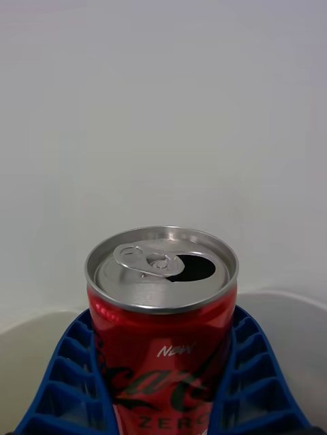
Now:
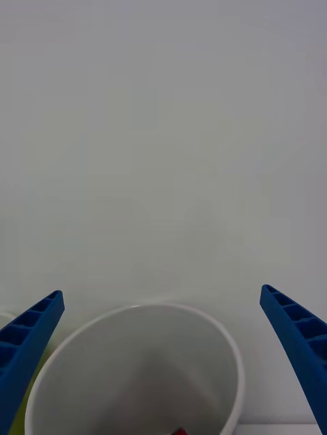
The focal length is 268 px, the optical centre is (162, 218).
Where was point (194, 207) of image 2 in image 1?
[292, 169]
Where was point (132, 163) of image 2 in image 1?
[216, 124]
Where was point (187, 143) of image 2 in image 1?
[282, 90]
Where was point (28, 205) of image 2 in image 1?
[100, 186]
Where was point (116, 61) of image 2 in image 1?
out of view
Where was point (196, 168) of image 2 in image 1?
[294, 121]
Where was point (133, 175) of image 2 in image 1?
[217, 138]
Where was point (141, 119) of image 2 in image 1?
[225, 69]
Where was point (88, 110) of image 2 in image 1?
[161, 66]
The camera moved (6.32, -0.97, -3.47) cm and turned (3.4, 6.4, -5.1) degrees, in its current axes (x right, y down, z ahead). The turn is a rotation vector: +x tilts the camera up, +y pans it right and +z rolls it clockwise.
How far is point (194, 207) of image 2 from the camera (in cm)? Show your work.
In image 1: (292, 169)
Lens distortion: small
Without the rotation = (292, 169) rotated by (-3.4, -6.4, 5.1) degrees = (259, 197)
Disparity in x = 259 − 194 = 65 px
Pixels from centre = 259 − 162 = 97 px
Depth = (focal length × move right − pixels from centre × move ahead) / disparity = (268 × 6.32 − 97 × (-3.47)) / 65 = (1693.76 − (-336.59)) / 65 = 2030.35 / 65 = 31.2 cm
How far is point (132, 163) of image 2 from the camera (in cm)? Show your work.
In image 1: (216, 124)
Lens distortion: small
Without the rotation = (216, 124) rotated by (-3.4, -6.4, 5.1) degrees = (192, 147)
Disparity in x = 192 − 132 = 60 px
Pixels from centre = 192 − 162 = 30 px
Depth = (focal length × move right − pixels from centre × move ahead) / disparity = (268 × 6.32 − 30 × (-3.47)) / 60 = (1693.76 − (-104.1)) / 60 = 1797.86 / 60 = 30.0 cm
